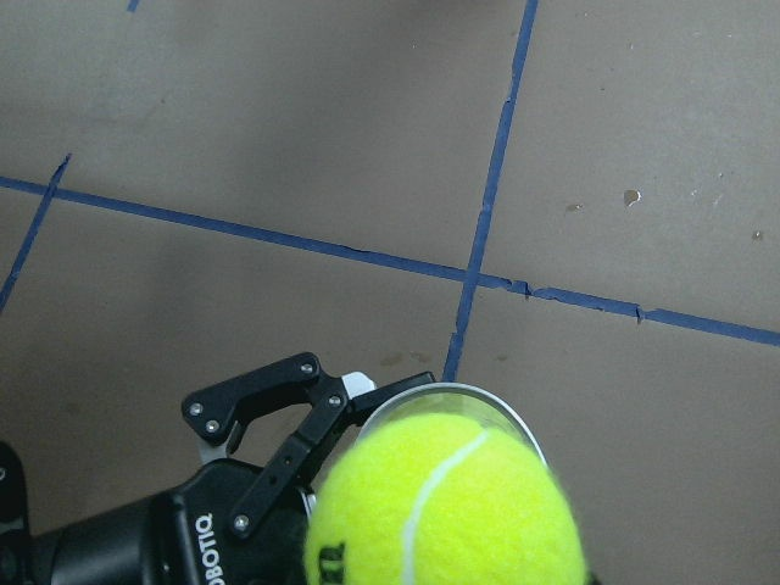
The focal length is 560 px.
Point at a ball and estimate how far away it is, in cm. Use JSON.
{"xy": [444, 512], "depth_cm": 12.8}
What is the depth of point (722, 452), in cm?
38.7
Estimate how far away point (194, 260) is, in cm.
48.6
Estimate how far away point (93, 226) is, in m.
0.51
